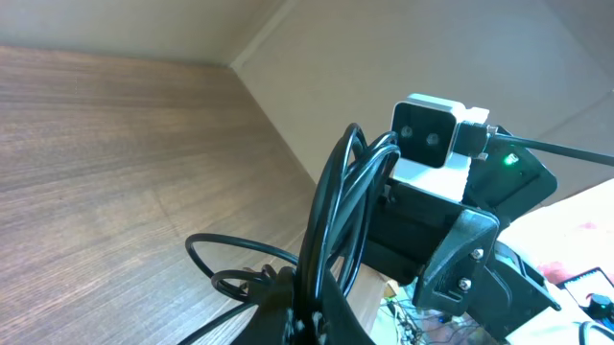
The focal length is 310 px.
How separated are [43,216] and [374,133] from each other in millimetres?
683

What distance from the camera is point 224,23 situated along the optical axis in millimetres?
741

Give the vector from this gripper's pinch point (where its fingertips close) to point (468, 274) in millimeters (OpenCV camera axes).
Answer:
(101, 29, 95)

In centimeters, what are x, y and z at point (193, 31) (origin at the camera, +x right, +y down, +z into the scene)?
(-25.8, -32.1, 69.7)

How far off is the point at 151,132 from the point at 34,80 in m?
0.17

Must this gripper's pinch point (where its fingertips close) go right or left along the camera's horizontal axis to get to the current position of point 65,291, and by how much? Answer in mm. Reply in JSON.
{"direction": "left", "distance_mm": 272}

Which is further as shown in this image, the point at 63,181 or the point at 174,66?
the point at 174,66

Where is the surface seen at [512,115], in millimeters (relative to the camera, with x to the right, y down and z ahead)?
(453, -128, 680)

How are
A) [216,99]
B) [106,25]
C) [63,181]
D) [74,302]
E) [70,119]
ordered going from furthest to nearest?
[216,99]
[106,25]
[70,119]
[63,181]
[74,302]

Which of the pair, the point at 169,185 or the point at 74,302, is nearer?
the point at 74,302

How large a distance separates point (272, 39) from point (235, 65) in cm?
14.0

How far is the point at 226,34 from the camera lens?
30.72 inches

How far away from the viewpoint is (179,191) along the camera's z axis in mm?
538

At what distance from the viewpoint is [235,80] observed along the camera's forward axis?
0.90 metres

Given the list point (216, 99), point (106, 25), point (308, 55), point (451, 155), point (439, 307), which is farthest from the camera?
point (308, 55)

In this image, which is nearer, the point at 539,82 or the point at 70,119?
the point at 70,119

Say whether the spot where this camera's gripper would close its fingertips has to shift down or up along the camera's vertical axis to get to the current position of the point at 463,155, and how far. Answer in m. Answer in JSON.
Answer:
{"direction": "up", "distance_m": 0.045}

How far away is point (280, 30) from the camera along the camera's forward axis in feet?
2.78

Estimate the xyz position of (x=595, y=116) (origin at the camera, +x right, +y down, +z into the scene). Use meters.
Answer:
(0.578, -0.114, 0.617)

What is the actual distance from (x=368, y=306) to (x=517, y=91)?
23.57 inches

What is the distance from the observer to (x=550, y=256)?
6.436 feet

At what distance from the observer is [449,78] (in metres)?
0.71

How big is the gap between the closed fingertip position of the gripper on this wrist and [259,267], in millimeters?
509

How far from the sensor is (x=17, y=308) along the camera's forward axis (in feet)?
1.02

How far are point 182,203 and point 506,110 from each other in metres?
0.70

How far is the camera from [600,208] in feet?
5.92

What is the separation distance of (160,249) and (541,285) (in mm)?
458
